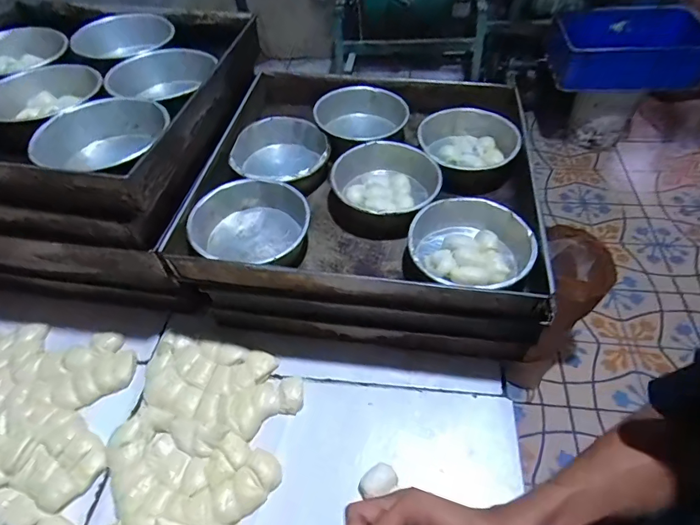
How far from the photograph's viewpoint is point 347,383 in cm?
57.7

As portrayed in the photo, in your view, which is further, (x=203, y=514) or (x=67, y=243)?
(x=67, y=243)

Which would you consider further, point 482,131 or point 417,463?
point 482,131

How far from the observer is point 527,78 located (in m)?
2.429

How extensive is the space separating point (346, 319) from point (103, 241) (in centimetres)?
31.9

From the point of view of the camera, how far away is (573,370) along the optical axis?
146.8 cm

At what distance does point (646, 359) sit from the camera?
1.462m

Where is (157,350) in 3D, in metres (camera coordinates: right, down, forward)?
(-0.273, 0.124, 0.599)

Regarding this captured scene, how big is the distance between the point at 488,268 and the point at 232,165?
39.2cm

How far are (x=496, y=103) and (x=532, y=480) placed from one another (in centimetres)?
112.0

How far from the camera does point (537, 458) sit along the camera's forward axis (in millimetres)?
1321

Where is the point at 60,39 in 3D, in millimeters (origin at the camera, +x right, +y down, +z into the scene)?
(-478, -367, 695)

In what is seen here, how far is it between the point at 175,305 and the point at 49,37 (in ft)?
1.631

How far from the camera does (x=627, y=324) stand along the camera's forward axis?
5.134ft

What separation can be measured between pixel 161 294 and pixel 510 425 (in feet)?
1.659

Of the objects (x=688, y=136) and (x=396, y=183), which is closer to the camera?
(x=396, y=183)

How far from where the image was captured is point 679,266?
1669 mm

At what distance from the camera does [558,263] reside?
1.195 metres

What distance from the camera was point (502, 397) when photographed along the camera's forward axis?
0.551 metres

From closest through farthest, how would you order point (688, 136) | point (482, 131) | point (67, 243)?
point (67, 243) → point (482, 131) → point (688, 136)

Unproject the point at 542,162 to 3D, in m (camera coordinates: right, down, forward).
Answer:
(0.952, -0.493, 2.086)

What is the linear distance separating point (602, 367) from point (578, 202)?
0.842 m

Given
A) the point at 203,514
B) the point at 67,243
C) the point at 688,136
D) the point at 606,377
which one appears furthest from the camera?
the point at 688,136
